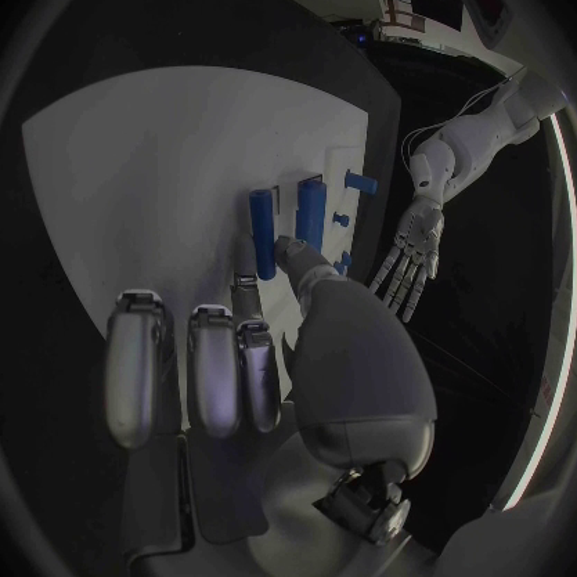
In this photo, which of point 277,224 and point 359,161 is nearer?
point 277,224

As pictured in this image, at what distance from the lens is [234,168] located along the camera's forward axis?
0.359 ft

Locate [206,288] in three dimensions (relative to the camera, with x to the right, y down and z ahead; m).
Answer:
(-0.057, 0.000, 0.123)

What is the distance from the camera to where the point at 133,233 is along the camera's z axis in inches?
2.82

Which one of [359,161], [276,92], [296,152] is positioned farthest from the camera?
[359,161]

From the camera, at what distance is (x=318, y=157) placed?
0.591ft

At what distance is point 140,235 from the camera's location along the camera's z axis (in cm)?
7.5

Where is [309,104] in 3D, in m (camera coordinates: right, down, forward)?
(0.021, -0.139, 0.143)

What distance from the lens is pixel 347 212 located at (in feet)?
0.949

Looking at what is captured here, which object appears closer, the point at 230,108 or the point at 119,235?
the point at 119,235

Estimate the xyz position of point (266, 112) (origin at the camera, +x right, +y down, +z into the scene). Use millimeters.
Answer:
(-15, -102, 112)

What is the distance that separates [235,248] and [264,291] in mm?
59

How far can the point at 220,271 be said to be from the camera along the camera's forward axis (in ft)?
0.422

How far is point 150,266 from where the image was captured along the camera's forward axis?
8.4 centimetres

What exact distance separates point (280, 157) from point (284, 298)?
119mm

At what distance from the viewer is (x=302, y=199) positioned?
0.473 ft

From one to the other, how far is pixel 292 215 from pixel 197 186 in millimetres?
82

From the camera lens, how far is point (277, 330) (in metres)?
0.204

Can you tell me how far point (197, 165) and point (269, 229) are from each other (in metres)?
0.057

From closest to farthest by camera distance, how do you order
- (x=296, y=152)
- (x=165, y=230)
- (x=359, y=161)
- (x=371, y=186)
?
(x=165, y=230) → (x=296, y=152) → (x=371, y=186) → (x=359, y=161)

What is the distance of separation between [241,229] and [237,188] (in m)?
0.024

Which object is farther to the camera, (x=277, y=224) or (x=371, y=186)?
(x=371, y=186)

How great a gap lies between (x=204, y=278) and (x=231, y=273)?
0.024 meters
